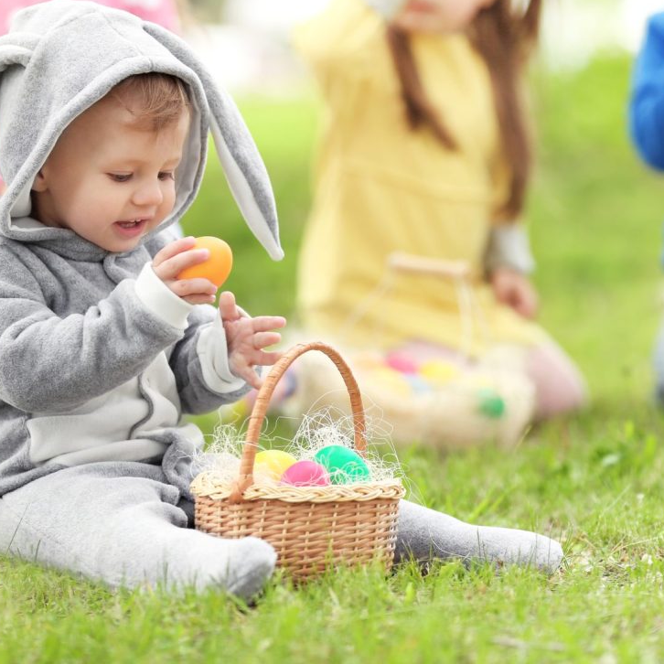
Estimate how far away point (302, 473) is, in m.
2.09
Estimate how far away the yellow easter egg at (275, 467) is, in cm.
217.4
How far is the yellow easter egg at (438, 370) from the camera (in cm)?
381.9
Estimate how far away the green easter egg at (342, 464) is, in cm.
216.6
